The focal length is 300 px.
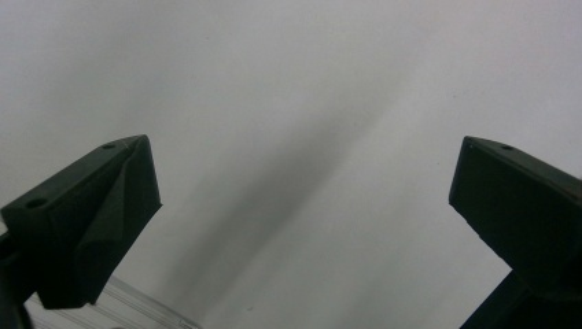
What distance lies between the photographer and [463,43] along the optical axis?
0.466 feet

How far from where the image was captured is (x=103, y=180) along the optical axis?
0.210ft

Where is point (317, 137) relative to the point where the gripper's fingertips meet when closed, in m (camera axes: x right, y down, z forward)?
(0.008, -0.008, 0.034)

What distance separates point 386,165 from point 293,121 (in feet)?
0.171

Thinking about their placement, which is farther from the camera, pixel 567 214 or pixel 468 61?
pixel 468 61

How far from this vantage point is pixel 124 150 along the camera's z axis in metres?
0.073

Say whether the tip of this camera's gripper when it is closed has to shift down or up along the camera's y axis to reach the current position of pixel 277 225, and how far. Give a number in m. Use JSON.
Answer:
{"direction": "down", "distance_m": 0.035}

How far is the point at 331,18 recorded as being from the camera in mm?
131

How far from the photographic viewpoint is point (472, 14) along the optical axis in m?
0.140

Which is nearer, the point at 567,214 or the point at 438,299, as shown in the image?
the point at 567,214

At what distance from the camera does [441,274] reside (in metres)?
0.167

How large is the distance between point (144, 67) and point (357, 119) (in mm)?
97

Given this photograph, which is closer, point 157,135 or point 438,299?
point 157,135

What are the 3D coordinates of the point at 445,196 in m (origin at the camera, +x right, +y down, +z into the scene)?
(0.082, 0.017, 0.157)

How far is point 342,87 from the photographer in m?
0.138

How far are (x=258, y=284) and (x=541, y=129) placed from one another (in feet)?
0.556

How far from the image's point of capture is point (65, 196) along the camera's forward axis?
0.054 meters

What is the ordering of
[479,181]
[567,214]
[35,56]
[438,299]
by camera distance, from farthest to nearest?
[438,299], [35,56], [479,181], [567,214]

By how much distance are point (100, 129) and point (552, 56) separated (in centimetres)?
21.8

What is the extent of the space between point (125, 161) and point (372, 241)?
0.412ft

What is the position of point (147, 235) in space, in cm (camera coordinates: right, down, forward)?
(-6.8, 3.3, 14.0)

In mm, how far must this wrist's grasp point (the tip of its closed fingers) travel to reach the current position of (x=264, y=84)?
44

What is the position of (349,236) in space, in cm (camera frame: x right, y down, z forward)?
(3.0, 3.7, 15.4)

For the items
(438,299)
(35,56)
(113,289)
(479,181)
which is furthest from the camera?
(438,299)

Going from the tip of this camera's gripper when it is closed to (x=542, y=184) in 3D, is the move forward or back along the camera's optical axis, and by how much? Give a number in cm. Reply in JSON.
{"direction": "back", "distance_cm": 4.6}

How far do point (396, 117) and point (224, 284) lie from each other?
119 millimetres

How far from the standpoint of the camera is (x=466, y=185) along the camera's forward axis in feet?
0.286
